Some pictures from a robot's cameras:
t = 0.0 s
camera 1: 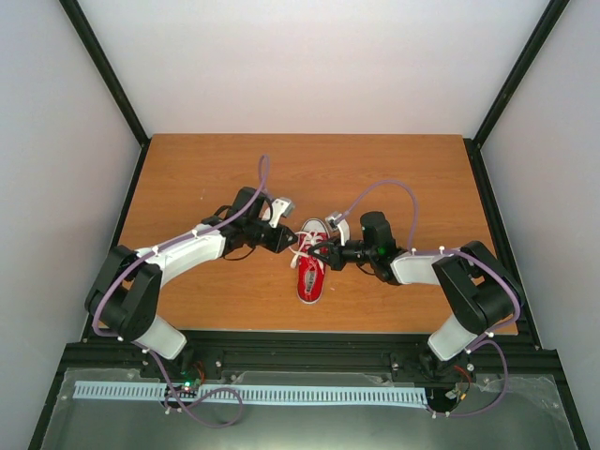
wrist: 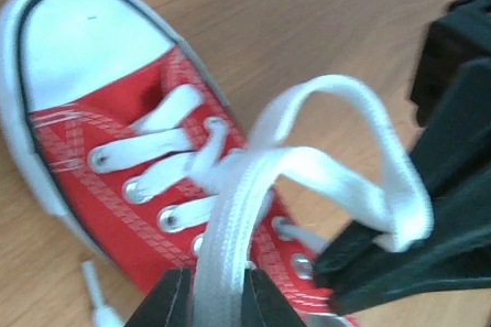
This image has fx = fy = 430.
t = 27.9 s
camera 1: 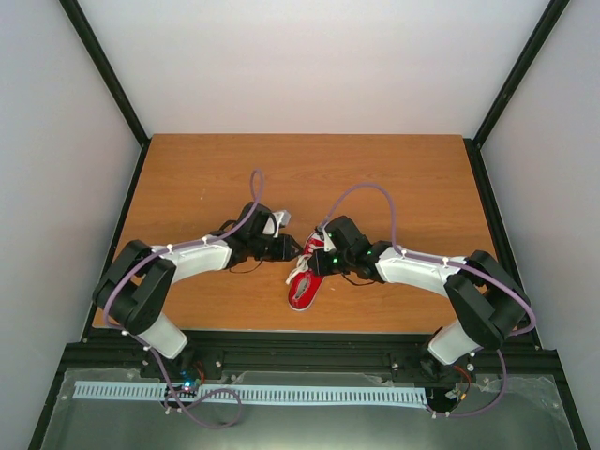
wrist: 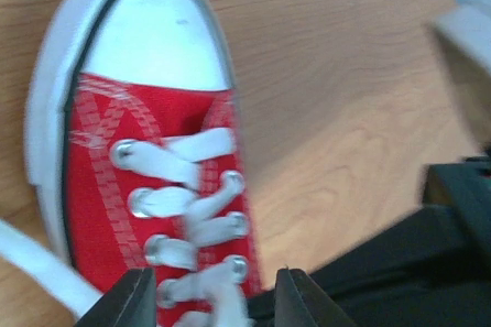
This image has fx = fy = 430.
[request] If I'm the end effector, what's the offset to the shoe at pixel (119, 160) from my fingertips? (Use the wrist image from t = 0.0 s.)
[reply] left by 34 mm, up by 2 mm, forward by 61 mm
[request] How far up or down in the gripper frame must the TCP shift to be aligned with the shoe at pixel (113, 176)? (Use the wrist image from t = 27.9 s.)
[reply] up by 4 mm
